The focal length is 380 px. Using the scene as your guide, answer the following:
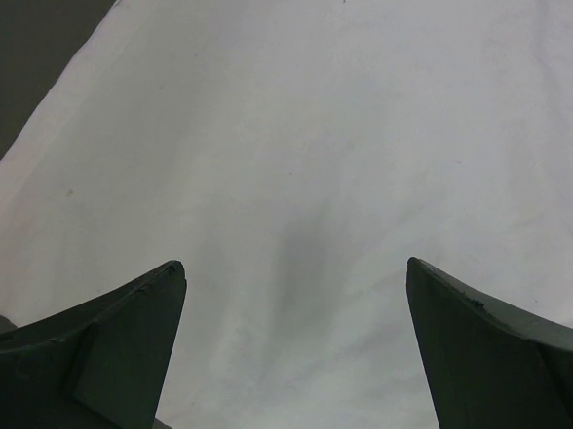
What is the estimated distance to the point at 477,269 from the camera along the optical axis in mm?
227

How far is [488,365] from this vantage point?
0.08 meters

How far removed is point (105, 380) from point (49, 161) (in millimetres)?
199

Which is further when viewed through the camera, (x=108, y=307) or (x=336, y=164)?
(x=336, y=164)

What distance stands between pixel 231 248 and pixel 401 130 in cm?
13.0

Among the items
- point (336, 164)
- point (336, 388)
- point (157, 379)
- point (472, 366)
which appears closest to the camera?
point (472, 366)

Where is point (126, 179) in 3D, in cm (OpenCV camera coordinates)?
(-10.0, -2.2, 23.8)

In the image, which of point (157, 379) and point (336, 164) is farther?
point (336, 164)

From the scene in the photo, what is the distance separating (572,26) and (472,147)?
11.2cm

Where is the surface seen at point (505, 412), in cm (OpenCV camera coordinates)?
(4.5, 4.1, 7.7)

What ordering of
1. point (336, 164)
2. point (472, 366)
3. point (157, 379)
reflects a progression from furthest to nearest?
point (336, 164), point (157, 379), point (472, 366)

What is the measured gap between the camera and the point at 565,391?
5.9cm

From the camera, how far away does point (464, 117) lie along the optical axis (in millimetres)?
243

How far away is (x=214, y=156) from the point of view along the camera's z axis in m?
0.24

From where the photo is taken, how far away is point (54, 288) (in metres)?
0.23

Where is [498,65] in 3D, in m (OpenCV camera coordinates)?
(0.140, -0.098, 0.248)

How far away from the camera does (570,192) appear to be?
23.4cm

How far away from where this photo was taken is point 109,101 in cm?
24.6

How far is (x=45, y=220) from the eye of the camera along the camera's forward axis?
0.766 feet

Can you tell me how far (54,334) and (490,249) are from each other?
0.753 ft

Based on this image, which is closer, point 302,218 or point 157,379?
point 157,379

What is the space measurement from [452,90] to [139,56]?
0.675 ft

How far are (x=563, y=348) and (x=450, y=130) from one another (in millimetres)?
202
